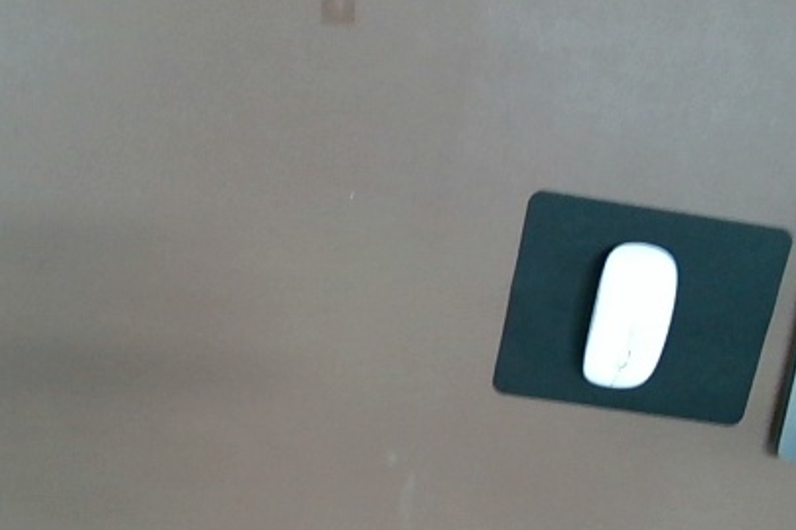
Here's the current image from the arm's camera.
The span of the mouse from edge to edge is 6 cm.
Taking its longest dimension, the mouse measures about 12 cm.
The camera's distance to the mouse comes out to 59 cm.
